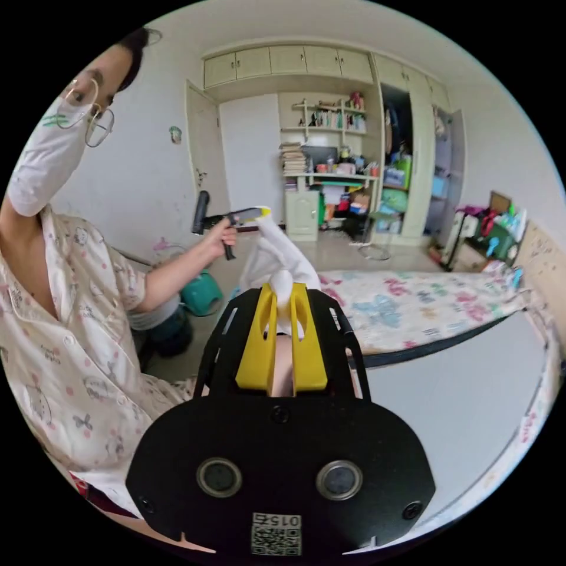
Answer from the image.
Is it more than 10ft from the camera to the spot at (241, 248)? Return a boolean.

False

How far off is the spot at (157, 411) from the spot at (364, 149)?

Around 10.5ft.

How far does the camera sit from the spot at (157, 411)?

Around 0.7ft.

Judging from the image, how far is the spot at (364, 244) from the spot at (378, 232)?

Around 1.1ft.

